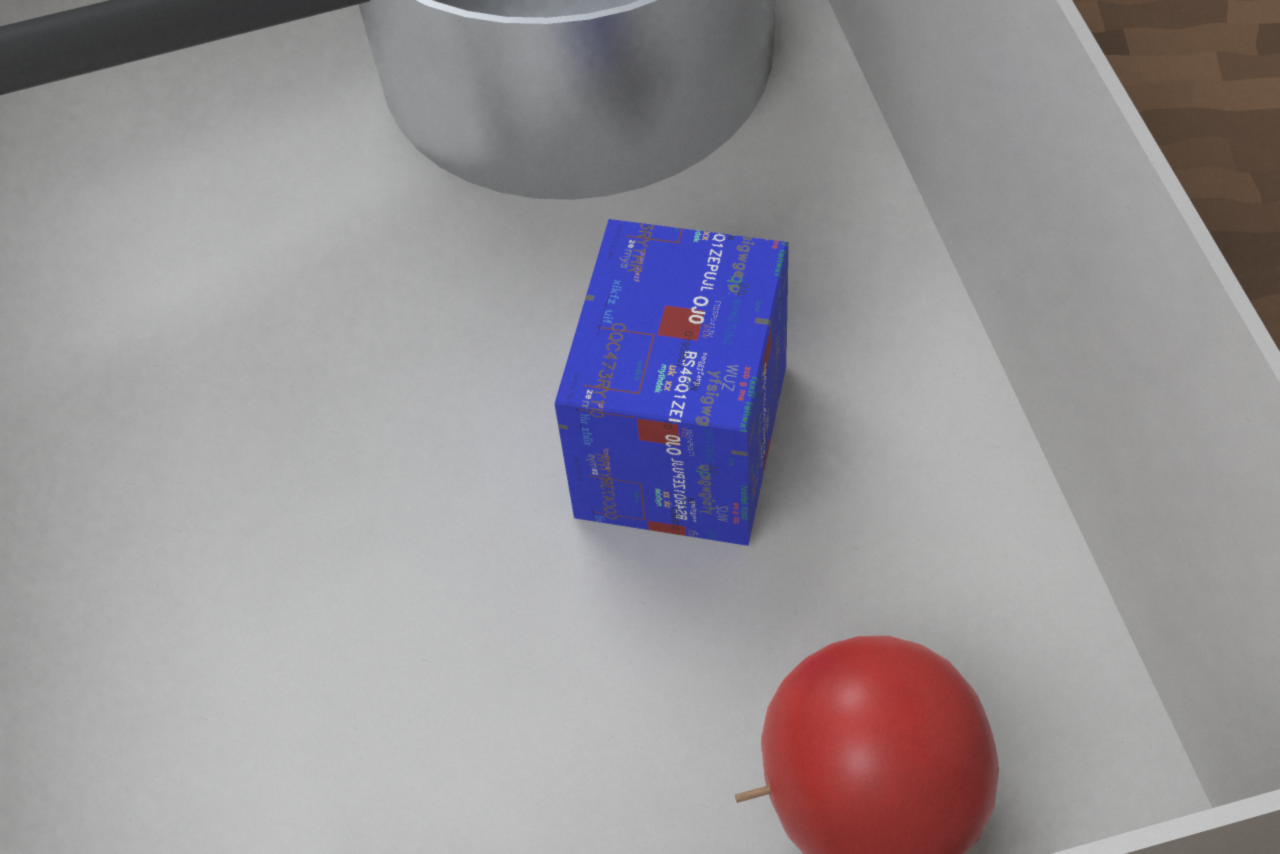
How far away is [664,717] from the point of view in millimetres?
571

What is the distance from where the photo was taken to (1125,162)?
48.7 cm

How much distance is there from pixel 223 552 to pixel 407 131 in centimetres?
19.7

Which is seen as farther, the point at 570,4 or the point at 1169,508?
the point at 570,4

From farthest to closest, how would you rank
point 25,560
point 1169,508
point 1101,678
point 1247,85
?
point 1247,85 → point 25,560 → point 1101,678 → point 1169,508

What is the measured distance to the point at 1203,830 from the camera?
1.207 ft

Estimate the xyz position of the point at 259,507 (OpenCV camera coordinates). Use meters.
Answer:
(-0.134, 0.028, 0.624)

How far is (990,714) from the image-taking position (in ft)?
1.853

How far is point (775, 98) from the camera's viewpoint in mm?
720

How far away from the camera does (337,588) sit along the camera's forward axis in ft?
1.982

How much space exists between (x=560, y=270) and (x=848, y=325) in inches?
4.40

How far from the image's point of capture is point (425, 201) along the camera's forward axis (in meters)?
0.700

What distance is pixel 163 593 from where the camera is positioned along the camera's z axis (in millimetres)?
607

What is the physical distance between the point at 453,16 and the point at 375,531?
0.599 ft

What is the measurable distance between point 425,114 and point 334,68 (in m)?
0.081

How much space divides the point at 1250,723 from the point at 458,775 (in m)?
0.240

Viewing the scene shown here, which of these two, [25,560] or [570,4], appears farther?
[570,4]

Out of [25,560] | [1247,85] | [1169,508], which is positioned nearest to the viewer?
[1169,508]

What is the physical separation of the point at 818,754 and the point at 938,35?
10.48 inches

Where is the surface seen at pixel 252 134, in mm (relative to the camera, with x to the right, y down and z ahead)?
(-159, -120, 726)

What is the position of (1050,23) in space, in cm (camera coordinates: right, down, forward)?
(11.9, -11.7, 51.5)

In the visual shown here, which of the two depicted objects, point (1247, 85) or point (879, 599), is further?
point (1247, 85)

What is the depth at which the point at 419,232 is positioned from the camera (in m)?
0.691
